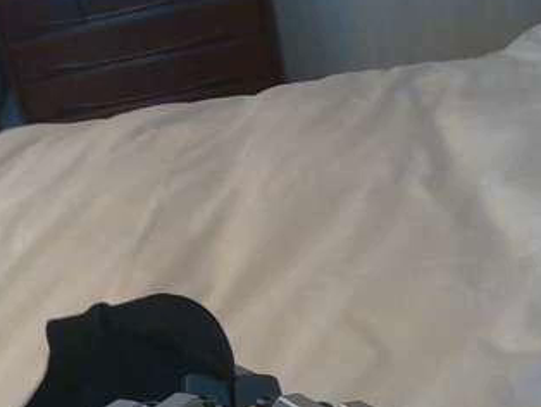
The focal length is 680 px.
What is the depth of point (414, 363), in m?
0.480
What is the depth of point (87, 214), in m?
0.848
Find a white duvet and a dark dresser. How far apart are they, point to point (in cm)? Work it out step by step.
White duvet: at (495, 247), depth: about 59.7 cm
Dark dresser: at (169, 19), depth: about 265.9 cm
Offset across the image: about 91.9 cm
Depth offset = 265.9 - 59.7 = 206.2 cm
Straight-line distance = sqrt(offset across the image^2 + depth offset^2) = sqrt(91.9^2 + 206.2^2) = 225.8 cm
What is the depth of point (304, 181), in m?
0.813
